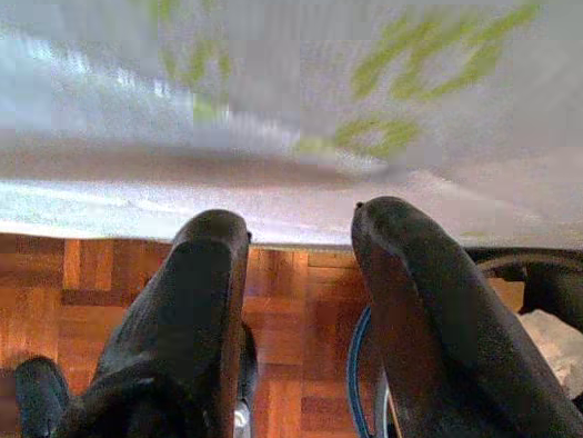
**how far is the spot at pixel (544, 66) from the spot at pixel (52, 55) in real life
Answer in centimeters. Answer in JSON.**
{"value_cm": 7.3}

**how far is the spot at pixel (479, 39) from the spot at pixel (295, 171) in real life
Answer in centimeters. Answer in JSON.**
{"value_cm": 6.8}

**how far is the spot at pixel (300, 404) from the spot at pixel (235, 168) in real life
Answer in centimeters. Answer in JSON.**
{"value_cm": 63.3}

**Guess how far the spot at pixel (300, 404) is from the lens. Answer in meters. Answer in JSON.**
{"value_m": 0.682}

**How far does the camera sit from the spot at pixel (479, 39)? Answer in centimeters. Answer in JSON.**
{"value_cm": 6.1}

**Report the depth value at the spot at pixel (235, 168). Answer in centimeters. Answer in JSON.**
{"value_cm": 12.4}

